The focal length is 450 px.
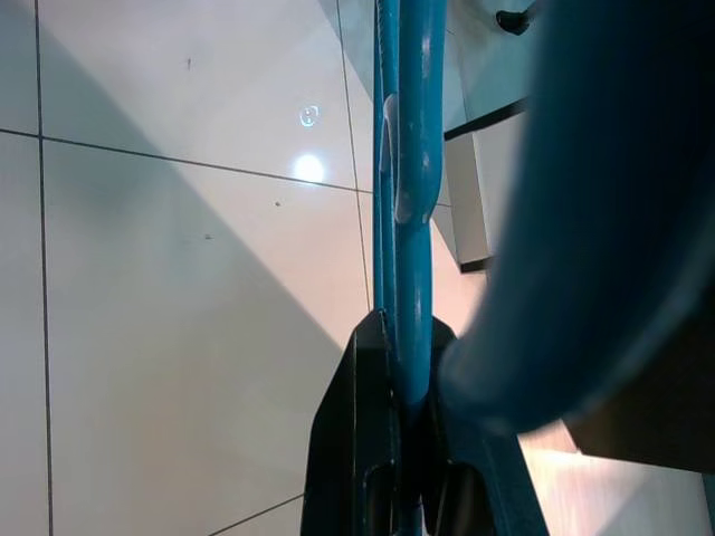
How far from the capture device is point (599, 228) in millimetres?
64

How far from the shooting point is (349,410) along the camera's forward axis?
0.228ft

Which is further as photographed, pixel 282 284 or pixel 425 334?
pixel 282 284

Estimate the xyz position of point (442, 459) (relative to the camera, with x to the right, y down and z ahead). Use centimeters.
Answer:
(1.1, 2.9, 6.6)

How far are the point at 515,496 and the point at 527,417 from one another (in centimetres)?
1.4

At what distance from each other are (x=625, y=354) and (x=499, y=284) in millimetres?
21

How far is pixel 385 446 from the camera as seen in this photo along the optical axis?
65 millimetres

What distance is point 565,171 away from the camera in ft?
0.211

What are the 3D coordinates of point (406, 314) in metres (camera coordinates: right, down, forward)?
(0.006, 0.009, 0.072)

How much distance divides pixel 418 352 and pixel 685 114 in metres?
0.047

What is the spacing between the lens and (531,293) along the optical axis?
70mm

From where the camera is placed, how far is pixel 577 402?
2.84 inches

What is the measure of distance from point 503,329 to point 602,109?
0.034 metres

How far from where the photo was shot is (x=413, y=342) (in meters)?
0.073

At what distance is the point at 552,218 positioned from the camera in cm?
6.7

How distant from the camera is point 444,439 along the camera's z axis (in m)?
0.068

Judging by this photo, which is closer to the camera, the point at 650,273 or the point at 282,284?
the point at 650,273

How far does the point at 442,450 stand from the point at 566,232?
0.036m

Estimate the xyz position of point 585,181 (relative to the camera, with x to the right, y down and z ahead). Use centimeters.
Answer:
(2.9, -1.0, 6.3)
